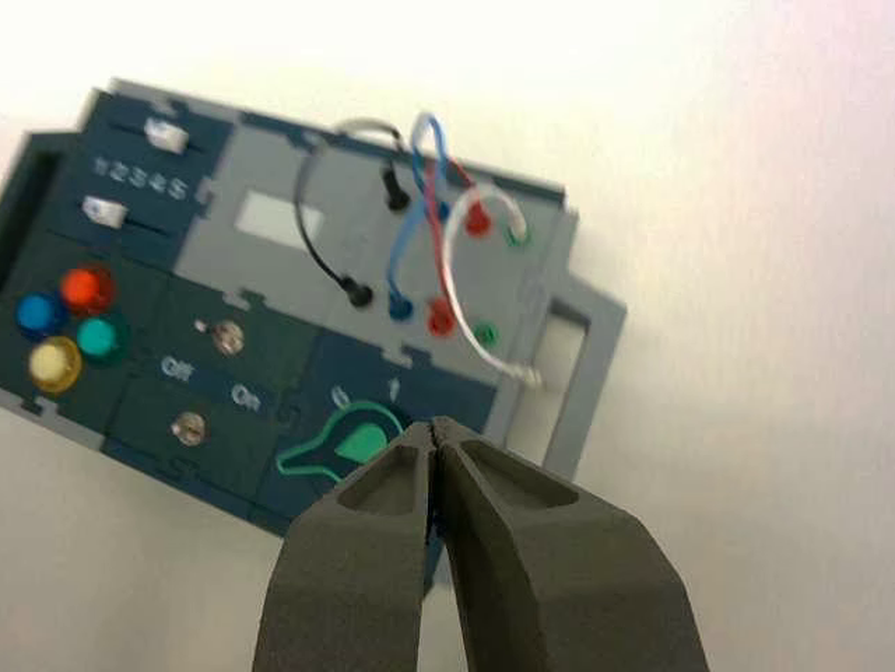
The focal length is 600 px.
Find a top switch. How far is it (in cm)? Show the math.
Location: (164, 133)
Opposite edges: (144, 128), (186, 142)
Apparent size = √((186 - 144)² + (142 - 128)²) = 44 px
Real size ≈ 2.5 cm
Distance from the camera = focal length × real size / apparent size = 600 × 2.5 / 44 = 34.1 cm
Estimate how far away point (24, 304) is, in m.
0.357
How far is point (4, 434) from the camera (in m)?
0.450
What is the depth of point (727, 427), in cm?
35.1
